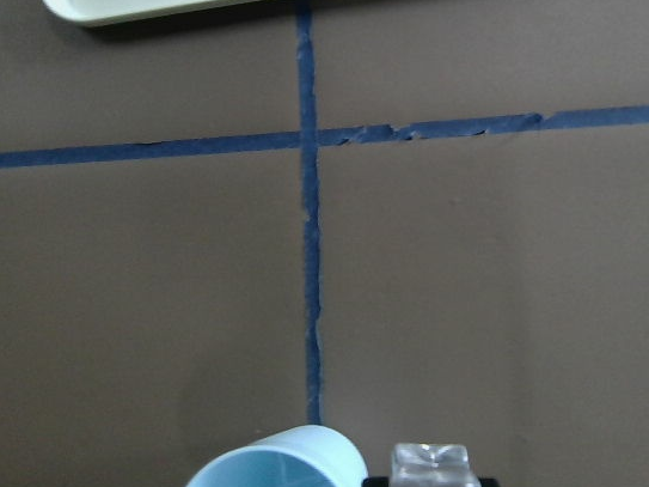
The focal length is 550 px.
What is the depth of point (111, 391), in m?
0.309
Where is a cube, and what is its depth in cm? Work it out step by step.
Location: (430, 468)
Edge pixels: (391, 473), (473, 473)
Apparent span = 473 - 391 = 82 px
Actual span ≈ 2.2 cm
Depth = focal length × actual span / apparent span = 550 × 2.2 / 82 = 14.8 cm
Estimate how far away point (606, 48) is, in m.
0.304
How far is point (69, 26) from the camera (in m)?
0.344
